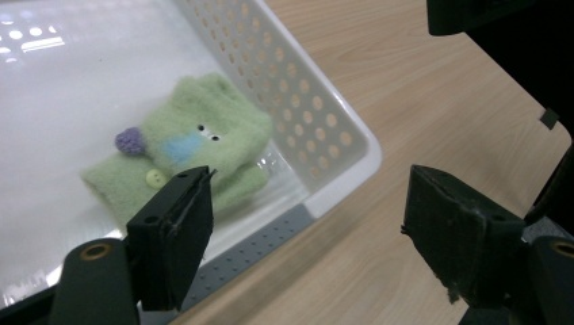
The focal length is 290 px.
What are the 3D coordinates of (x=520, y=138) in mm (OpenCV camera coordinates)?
(300, -31, 374)

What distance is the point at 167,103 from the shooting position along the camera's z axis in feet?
0.601

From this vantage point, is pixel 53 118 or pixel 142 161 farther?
pixel 53 118

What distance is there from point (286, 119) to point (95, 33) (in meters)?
0.177

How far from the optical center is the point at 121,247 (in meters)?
0.060

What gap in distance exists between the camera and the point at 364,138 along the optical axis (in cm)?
17.2

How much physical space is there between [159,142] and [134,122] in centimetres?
6.9

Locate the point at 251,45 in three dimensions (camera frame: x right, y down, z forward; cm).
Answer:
(-2.8, -9.1, 22.6)

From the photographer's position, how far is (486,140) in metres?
0.351

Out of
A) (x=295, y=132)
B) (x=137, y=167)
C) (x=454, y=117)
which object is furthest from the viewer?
(x=454, y=117)

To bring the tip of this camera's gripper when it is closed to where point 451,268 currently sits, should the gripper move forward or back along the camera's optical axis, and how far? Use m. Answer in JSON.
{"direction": "back", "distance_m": 0.040}

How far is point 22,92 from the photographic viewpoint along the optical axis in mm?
201

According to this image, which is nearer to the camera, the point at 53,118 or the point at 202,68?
the point at 53,118

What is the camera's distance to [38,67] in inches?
8.38

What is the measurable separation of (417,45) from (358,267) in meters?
0.325

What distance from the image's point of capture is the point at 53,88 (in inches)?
8.25

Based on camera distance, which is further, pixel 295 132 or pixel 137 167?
pixel 295 132

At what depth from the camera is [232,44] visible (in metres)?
0.243

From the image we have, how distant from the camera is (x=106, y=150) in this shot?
0.662 ft

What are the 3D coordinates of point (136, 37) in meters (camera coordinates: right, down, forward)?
(-0.132, -0.110, 0.254)

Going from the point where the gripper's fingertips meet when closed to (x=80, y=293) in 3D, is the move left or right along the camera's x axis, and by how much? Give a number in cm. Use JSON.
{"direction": "left", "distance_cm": 4.5}

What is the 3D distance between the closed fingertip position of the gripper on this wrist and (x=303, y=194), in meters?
0.123

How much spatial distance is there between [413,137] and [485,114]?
0.141 meters

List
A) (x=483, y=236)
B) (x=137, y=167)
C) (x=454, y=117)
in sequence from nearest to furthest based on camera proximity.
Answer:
(x=483, y=236), (x=137, y=167), (x=454, y=117)

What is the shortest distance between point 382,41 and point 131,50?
292mm

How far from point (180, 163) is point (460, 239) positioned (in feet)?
0.462

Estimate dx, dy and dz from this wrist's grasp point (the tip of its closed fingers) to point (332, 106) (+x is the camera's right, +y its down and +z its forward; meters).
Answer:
(0.019, -0.043, 0.070)
